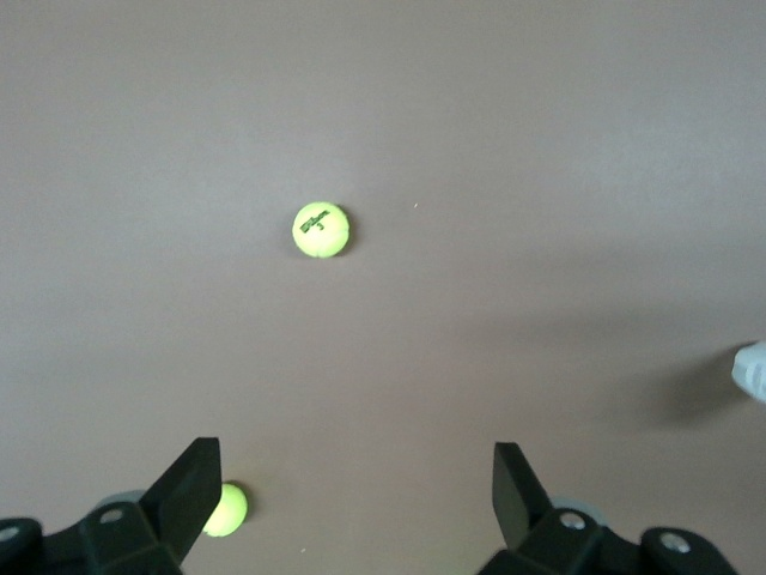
Does the tennis ball @ (320, 227) appear on the right-hand side relative to the gripper? -> no
How far away does the tennis ball @ (320, 227) sit from the point where this was shot? Report lengths in centimetres. -> 55.1
Is moving up or moving down in the wrist cam view what aims the gripper at the tennis ball @ (320, 227)? -> up
